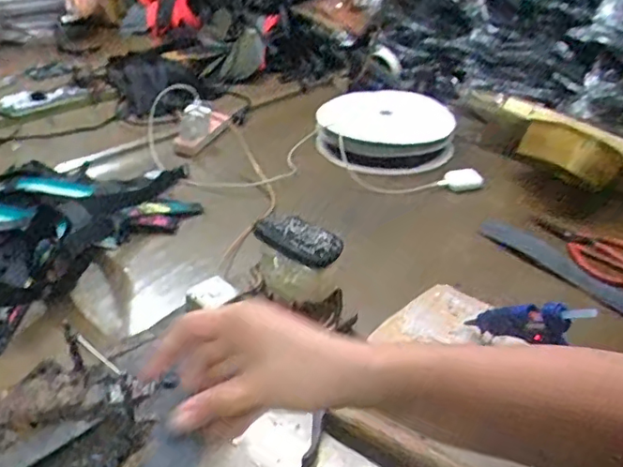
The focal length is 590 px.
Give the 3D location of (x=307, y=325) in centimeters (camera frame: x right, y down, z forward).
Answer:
(-0.3, 5.6, 35.5)

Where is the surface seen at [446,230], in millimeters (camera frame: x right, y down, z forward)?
(228, -6, 992)

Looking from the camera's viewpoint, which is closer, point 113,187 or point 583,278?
point 583,278

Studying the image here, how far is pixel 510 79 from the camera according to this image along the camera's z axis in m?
1.134

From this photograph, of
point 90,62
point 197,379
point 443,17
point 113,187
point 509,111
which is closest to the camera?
point 197,379

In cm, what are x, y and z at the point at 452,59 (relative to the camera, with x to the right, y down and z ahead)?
(28.3, -34.8, 117.4)

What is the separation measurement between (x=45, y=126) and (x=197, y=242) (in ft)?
1.723

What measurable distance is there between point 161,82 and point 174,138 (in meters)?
0.270

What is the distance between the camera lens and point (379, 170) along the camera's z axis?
101.9cm

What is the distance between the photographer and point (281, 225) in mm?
640

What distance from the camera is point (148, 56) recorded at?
4.526 feet

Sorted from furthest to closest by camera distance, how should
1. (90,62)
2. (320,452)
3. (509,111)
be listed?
(90,62) > (509,111) > (320,452)

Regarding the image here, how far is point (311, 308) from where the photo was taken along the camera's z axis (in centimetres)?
63.9

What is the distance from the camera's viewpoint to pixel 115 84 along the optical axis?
1269 millimetres

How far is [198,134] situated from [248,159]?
5.56 inches

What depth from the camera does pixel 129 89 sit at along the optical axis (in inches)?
49.52

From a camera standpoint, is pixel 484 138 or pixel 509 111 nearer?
pixel 509 111

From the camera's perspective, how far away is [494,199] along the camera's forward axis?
94.7 centimetres

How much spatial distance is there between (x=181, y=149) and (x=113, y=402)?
64.6 centimetres

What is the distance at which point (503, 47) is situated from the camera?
1108 mm

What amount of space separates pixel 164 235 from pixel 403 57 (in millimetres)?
689

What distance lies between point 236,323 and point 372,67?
36.79 inches

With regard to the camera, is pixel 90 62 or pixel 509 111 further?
pixel 90 62
